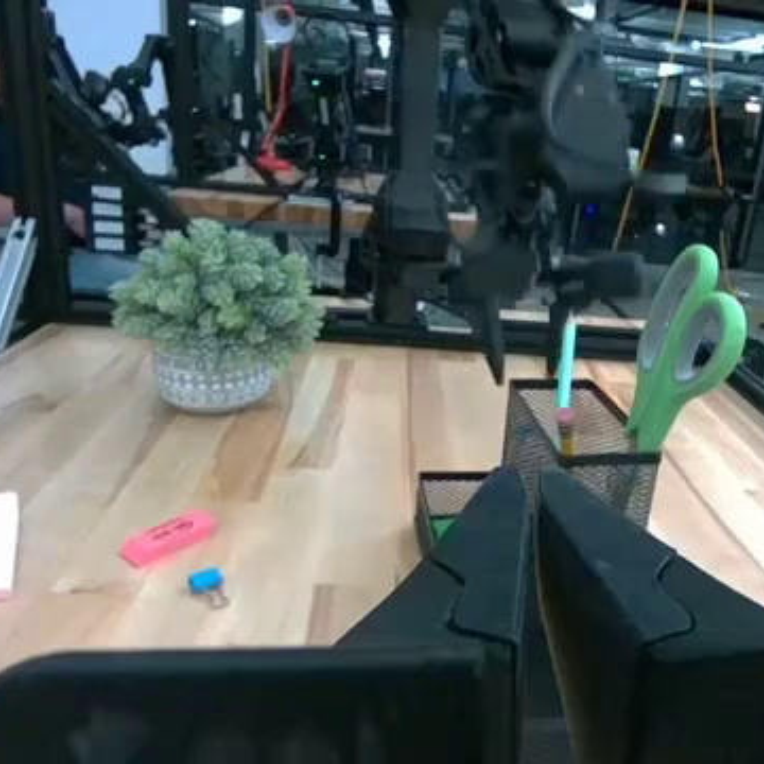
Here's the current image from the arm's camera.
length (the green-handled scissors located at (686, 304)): 4 inches.
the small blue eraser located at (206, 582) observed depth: 14 inches.
